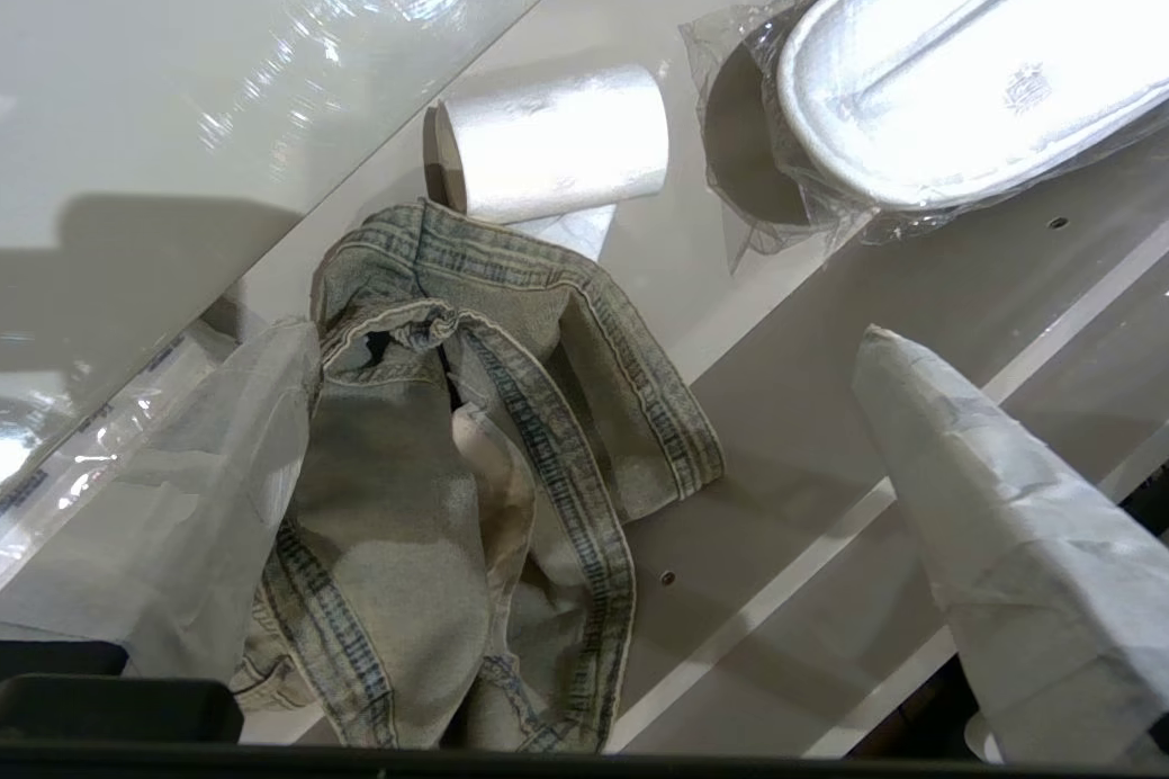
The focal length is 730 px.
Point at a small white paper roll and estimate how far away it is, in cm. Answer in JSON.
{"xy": [552, 146], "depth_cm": 33.1}
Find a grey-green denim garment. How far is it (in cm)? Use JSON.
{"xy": [462, 473], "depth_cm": 31.5}
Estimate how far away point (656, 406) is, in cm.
36.1
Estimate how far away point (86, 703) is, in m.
0.07
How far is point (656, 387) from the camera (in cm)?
36.1
